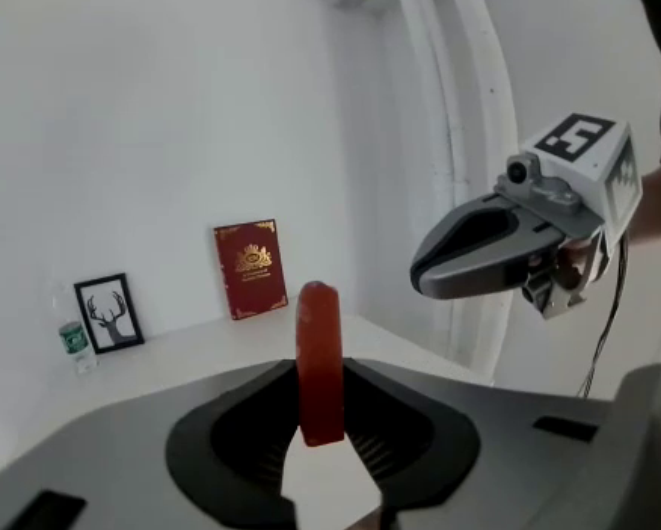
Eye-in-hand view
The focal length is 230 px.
| the spot at (107, 212) camera distance (centimeters) | 42 |
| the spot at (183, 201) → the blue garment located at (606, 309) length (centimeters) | Can't see any blue garment. |
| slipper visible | 0. |
| the meat distance from lens (centimeters) | 9 |
| depth to the spot at (347, 337) (centimeters) | 50 |
